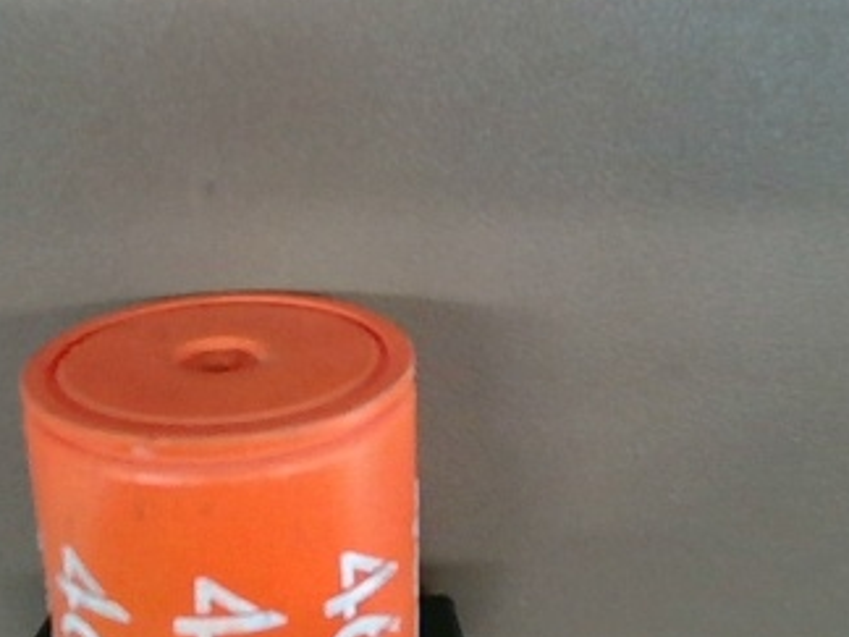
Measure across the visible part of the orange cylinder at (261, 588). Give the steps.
True size: about 4.5 cm
Opposite edges: (48, 591), (415, 586)
Apparent size = sqrt((415 - 48)^2 + (591 - 586)^2) = 367 px
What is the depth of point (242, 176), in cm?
13.7
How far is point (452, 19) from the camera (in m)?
0.132
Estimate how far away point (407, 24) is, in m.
0.132
